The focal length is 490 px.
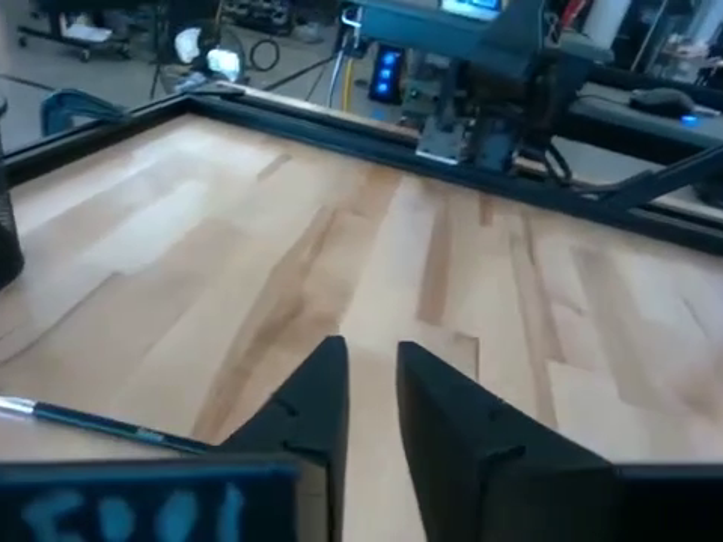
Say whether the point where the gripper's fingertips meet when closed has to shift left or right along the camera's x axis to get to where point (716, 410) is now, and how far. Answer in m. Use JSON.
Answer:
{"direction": "right", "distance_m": 0.217}

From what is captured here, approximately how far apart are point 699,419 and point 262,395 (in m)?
0.261

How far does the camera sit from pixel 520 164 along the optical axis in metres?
0.592

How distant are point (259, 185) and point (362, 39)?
22.31 inches

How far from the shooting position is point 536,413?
274mm

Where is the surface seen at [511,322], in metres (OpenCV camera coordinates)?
(0.104, 0.036, 0.345)

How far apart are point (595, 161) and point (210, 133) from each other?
58.3cm

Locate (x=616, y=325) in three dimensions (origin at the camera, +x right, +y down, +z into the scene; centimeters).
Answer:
(19.0, 4.1, 37.3)

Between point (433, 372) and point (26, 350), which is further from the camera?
point (26, 350)

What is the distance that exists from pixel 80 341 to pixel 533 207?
1.525ft

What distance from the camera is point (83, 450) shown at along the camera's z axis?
7.61 inches

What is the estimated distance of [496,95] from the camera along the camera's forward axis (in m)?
0.514

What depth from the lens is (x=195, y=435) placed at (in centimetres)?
21.3

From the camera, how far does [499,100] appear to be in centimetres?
51.8

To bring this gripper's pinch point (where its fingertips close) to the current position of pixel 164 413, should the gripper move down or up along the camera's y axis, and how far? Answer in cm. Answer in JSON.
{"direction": "down", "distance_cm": 4.6}

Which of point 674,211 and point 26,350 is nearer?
point 26,350

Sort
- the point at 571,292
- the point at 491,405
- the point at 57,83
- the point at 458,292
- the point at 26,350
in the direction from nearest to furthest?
the point at 491,405
the point at 26,350
the point at 458,292
the point at 571,292
the point at 57,83

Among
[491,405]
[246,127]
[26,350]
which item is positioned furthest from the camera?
[246,127]

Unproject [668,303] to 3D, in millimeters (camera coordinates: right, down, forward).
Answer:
(257, 27, 421)

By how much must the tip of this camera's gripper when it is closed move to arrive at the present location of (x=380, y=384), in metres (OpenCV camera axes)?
(0.006, 0.042, 0.156)

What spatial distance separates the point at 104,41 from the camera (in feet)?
11.451

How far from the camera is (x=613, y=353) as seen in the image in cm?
34.2

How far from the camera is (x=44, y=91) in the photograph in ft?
9.168

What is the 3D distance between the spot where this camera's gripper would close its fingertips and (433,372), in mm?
24

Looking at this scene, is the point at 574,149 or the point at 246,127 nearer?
the point at 246,127

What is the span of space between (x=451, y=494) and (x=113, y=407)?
19.3cm

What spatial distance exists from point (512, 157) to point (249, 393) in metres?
0.427
